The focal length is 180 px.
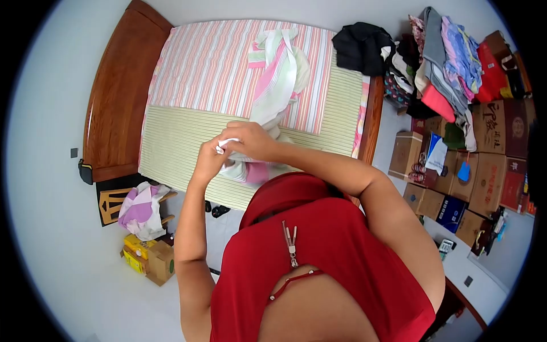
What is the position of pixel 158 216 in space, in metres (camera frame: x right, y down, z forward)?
(-1.165, 0.554, 1.413)

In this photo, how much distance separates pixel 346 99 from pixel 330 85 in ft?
0.578

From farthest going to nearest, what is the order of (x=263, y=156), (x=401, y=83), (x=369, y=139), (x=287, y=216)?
(x=369, y=139), (x=401, y=83), (x=263, y=156), (x=287, y=216)

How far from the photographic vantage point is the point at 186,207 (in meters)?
0.351

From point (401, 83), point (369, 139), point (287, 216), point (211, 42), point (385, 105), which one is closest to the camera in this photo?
point (287, 216)

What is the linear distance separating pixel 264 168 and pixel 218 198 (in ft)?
3.183

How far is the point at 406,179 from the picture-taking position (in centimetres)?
127.1

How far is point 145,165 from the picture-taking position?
145.7 cm

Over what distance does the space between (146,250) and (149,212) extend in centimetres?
44.0

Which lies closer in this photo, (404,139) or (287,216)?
(287,216)

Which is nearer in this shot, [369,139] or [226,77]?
[369,139]

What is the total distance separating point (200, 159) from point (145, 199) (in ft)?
5.010

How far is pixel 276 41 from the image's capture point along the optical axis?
120.4 cm

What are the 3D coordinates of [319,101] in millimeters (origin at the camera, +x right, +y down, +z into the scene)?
(354, -466, 1281)

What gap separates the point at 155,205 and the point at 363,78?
7.358ft

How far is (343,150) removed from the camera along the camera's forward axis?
132.1 cm

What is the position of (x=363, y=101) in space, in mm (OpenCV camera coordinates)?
(727, -496, 1238)

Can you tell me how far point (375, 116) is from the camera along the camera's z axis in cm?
112.5

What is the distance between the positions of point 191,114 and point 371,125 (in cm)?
147.2

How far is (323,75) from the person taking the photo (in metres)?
1.249

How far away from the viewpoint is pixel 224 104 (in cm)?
134.4

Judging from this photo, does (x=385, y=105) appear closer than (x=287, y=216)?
No

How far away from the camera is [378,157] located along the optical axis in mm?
1715
